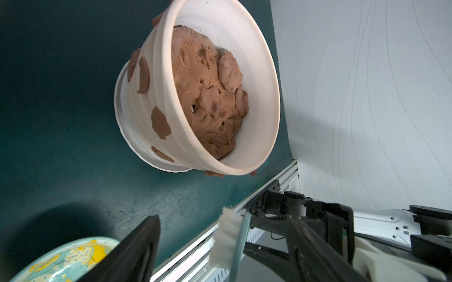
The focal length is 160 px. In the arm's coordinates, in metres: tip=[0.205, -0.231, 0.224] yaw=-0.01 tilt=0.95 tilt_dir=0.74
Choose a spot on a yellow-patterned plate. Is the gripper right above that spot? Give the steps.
Yellow-patterned plate: at (68, 261)
Where the gripper would land: (124, 183)
Offset right in the picture ≈ -0.057 m
Offset up in the picture ≈ -0.071 m
Picture right, in the arm's axes = (cos(yaw), sin(yaw)) = (cos(-0.01), sin(-0.01)) = (1.000, -0.010)
Picture up, in the arm's axes = (-sin(yaw), cos(yaw)) = (0.010, 1.000)
Move = offset right × picture right + offset up × picture up = -0.057 × (1.000, -0.010) + (-0.071) × (0.010, 1.000) = (-0.058, -0.070) m
Goal = tip + move = (0.205, -0.231) + (-0.058, -0.070) = (0.147, -0.301) m
Distance to move = √((-0.058)² + (-0.070)²) = 0.091 m
Lined up (within 0.02 m)? 0.091 ≥ 0.02, so no
